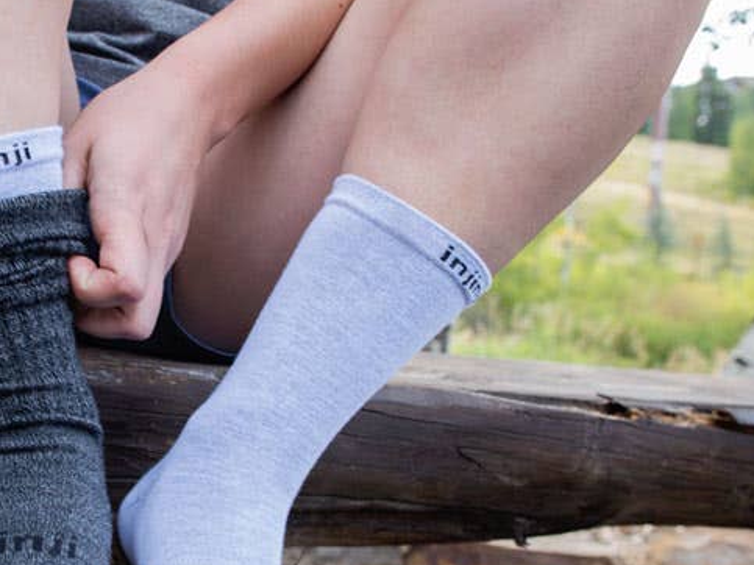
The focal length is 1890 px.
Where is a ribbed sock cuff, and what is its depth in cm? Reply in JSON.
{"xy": [414, 231], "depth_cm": 95.5}
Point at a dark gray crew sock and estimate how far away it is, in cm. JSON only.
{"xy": [8, 518], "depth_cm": 89.0}
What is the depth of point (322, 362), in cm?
95.3
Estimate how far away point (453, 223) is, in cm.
96.1
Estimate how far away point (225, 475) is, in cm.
95.8
